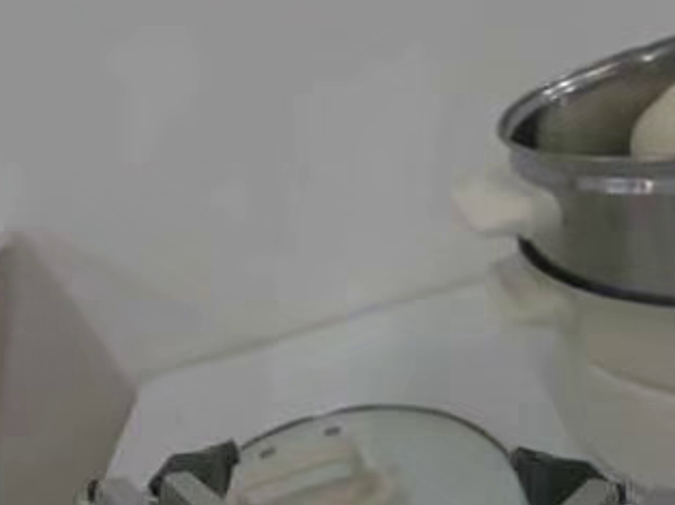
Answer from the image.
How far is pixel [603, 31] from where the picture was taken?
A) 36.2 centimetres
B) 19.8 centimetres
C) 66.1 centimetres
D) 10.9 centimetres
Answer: C
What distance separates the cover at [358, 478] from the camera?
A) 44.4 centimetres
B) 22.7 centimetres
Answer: A
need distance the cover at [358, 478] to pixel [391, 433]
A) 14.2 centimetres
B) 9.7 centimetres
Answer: B
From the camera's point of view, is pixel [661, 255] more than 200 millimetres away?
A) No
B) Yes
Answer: B
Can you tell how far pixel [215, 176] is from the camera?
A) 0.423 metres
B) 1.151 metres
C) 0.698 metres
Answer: C
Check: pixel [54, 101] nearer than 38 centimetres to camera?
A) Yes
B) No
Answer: B
